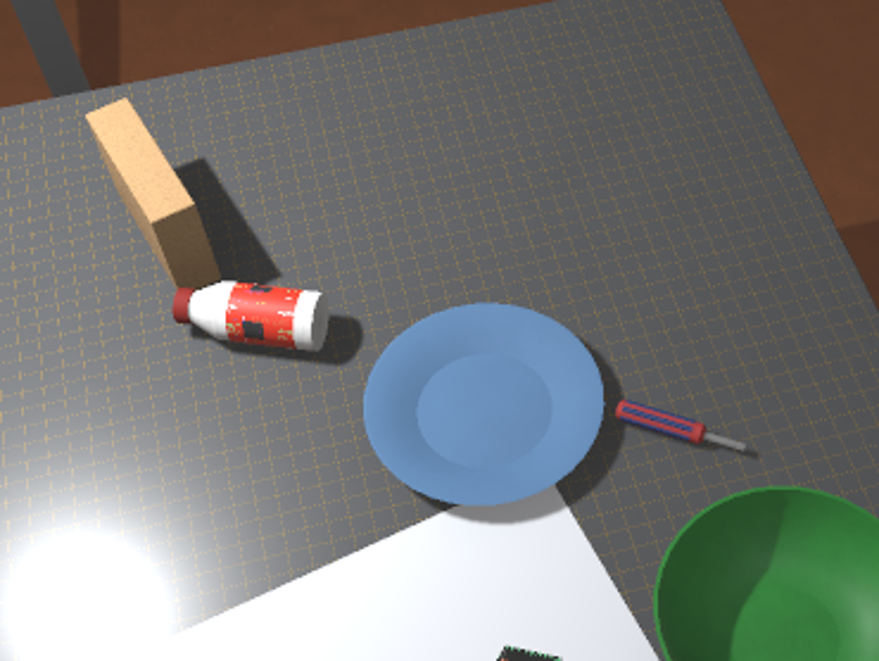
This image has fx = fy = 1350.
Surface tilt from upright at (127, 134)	90 degrees
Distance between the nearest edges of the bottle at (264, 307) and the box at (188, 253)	1.6 cm
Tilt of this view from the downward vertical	36 degrees
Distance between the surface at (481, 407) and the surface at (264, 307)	19.3 cm
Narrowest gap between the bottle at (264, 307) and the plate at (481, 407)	5.3 cm
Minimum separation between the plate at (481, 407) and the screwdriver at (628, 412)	1.2 cm
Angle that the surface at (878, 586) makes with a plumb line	43 degrees
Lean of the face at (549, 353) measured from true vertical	69 degrees
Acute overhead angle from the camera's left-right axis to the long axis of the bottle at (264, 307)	12 degrees
